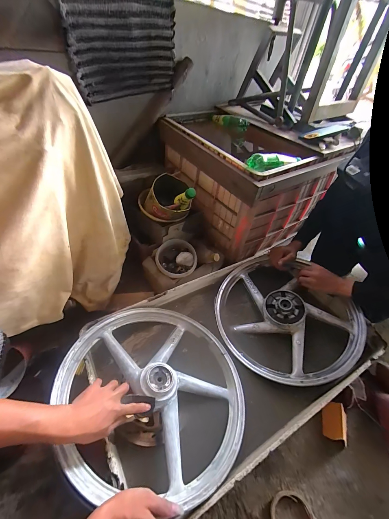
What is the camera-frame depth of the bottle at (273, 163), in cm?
74.7
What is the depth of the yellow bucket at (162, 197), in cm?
85.6
